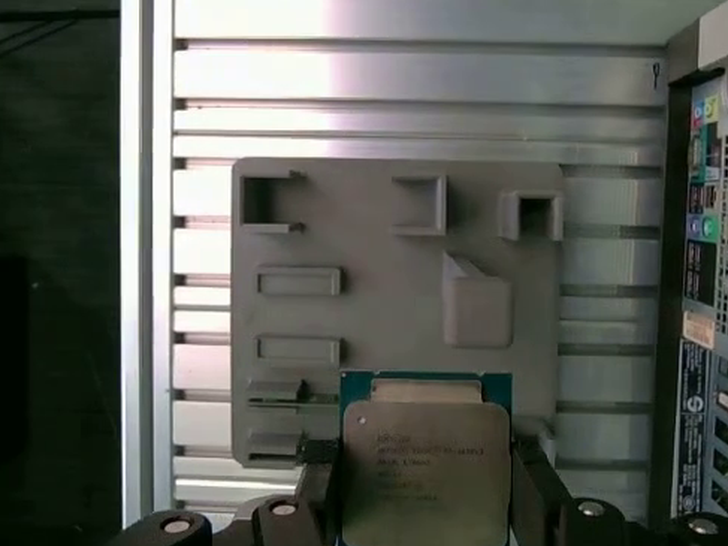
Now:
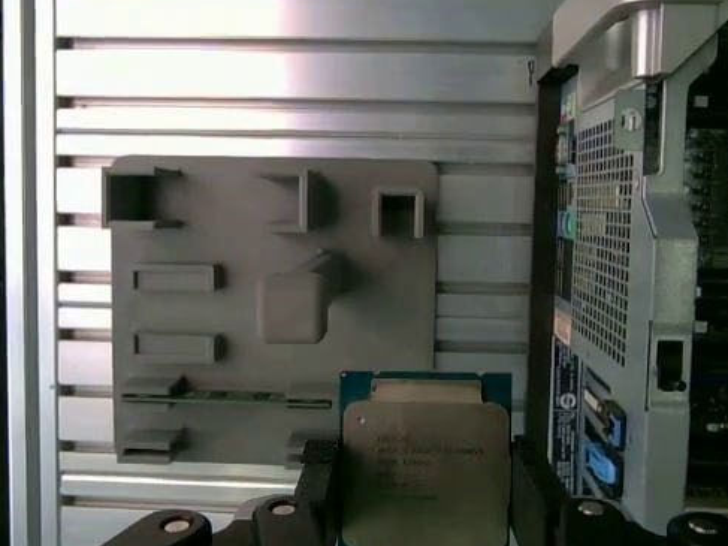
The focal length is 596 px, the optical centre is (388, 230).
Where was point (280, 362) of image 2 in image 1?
[402, 366]
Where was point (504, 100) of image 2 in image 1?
[628, 103]
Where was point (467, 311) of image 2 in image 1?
[589, 314]
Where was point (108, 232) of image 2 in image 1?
[227, 235]
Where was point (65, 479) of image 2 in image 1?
[178, 484]
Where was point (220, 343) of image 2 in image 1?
[342, 347]
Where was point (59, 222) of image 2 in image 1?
[174, 224]
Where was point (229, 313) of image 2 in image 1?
[352, 317]
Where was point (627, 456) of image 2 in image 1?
out of view
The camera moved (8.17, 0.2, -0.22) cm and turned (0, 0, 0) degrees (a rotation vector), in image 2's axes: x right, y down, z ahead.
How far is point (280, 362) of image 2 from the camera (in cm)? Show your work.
In image 1: (402, 366)
Lens distortion: small
With the camera's turn undone = (402, 366) rotated by (0, 0, 0) degrees = (402, 366)
Disparity in x = 402 - 280 = 122 px
Pixels from centre = 402 - 388 = 14 px
Depth = (focal length * move right - pixels from centre * move ahead) / disparity = (596 * 8.17 - 14 * (-0.22)) / 122 = (4869.32 - (-3.08)) / 122 = 4872.4 / 122 = 39.9 cm
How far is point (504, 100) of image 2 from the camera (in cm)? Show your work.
In image 1: (628, 103)
Lens distortion: small
With the camera's turn undone = (628, 103) rotated by (0, 0, 0) degrees = (628, 103)
Disparity in x = 628 - 504 = 124 px
Pixels from centre = 628 - 388 = 240 px
Depth = (focal length * move right - pixels from centre * move ahead) / disparity = (596 * 8.17 - 240 * (-0.22)) / 124 = (4869.32 - (-52.8)) / 124 = 4922.12 / 124 = 39.7 cm
